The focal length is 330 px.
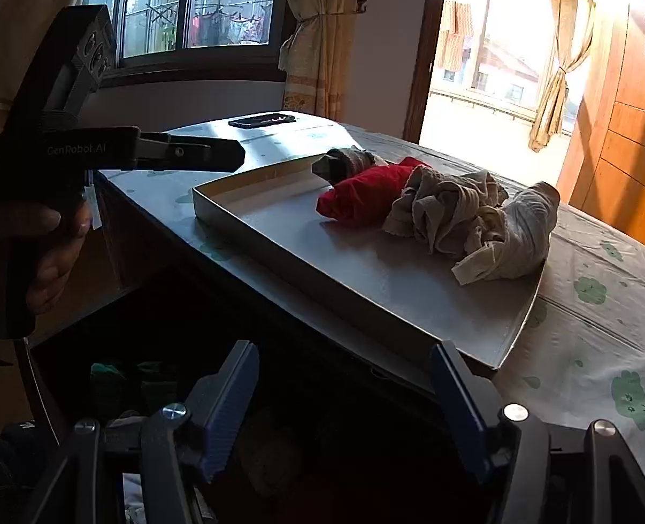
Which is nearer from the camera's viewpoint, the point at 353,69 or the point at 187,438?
the point at 187,438

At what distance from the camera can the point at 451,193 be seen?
0.774 ft

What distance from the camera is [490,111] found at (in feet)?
6.87

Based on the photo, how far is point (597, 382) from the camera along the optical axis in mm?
144

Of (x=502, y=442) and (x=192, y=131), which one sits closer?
(x=502, y=442)

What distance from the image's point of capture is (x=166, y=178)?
345 mm

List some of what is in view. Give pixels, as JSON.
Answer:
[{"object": "dark open drawer", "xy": [285, 454]}]

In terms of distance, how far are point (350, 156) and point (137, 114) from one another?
5.032 feet

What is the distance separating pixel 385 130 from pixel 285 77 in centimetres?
42.9

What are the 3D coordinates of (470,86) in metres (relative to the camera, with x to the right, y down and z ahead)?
(1.097, -1.330, 2.052)

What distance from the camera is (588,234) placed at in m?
0.34

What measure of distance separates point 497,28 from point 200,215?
262.6 cm

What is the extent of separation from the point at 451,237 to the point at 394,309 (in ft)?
0.30

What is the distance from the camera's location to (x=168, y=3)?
1.10 metres

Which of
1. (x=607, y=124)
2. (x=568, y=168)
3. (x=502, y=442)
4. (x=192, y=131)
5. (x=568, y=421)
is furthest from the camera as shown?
(x=568, y=168)

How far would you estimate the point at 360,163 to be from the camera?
331 millimetres

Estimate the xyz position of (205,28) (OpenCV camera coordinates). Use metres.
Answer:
(-0.549, -1.046, 1.142)

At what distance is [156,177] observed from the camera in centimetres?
35.1
